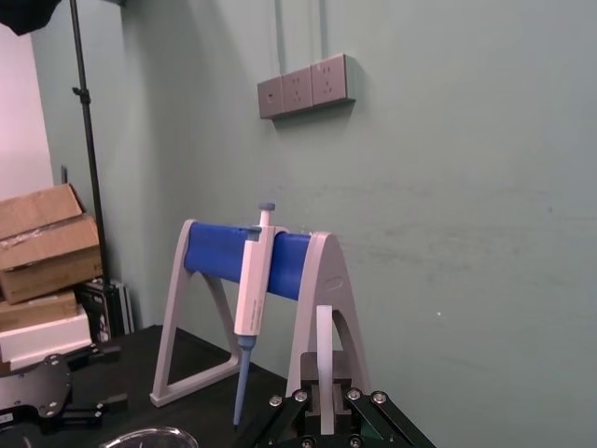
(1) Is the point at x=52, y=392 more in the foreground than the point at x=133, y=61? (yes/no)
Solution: yes
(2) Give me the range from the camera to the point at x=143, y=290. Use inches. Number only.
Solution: 62.8
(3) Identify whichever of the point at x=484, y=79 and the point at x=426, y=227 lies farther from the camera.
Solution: point at x=426, y=227
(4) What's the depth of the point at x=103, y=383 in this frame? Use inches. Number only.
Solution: 24.3
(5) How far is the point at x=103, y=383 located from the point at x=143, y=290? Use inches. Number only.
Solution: 41.0
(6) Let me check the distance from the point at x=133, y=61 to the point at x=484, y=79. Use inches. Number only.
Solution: 50.4
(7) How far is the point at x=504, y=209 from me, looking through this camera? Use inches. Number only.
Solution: 23.6
